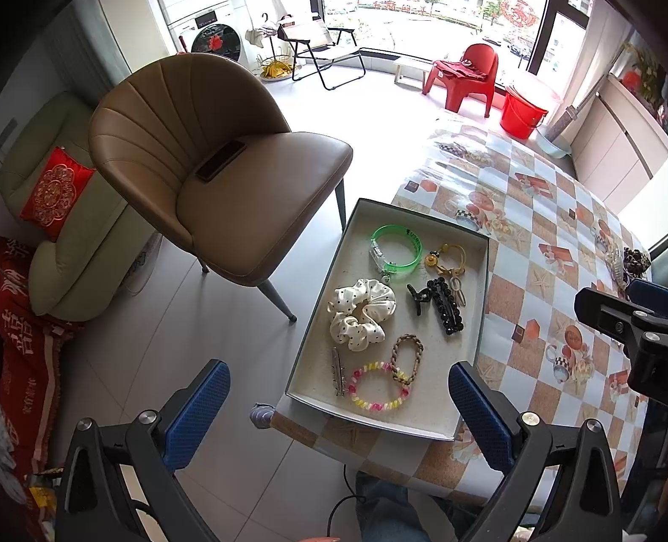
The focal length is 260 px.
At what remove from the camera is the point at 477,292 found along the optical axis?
1.099ft

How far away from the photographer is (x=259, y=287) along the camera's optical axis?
2.118 feet

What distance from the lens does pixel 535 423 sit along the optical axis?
57 millimetres

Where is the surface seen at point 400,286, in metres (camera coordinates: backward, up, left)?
(-0.351, -0.021, -0.091)

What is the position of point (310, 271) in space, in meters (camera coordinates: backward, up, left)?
(-1.019, -0.002, 0.090)

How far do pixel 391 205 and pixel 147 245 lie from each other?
1.30 m

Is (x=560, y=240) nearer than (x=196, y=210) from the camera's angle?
Yes

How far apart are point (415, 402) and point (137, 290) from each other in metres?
1.31

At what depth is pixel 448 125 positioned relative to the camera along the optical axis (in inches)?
20.09

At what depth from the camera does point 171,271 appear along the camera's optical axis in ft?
3.48

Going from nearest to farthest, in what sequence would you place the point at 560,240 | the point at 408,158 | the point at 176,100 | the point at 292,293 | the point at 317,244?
the point at 560,240
the point at 176,100
the point at 292,293
the point at 317,244
the point at 408,158

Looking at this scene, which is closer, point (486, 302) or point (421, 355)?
point (421, 355)

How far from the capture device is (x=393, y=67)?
1.67 metres

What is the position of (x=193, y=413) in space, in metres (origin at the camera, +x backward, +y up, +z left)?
(-0.073, -0.050, 0.051)

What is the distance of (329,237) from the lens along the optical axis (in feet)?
3.53

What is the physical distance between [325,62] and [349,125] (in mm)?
681

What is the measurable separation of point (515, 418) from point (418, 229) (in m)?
0.35

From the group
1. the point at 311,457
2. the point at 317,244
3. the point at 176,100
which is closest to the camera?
the point at 176,100

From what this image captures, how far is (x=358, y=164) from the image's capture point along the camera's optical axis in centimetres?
124.3

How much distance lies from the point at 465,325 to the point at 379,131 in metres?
1.37

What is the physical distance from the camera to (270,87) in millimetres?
1735

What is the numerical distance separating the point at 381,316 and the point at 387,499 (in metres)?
0.39

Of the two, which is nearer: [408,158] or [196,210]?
[196,210]
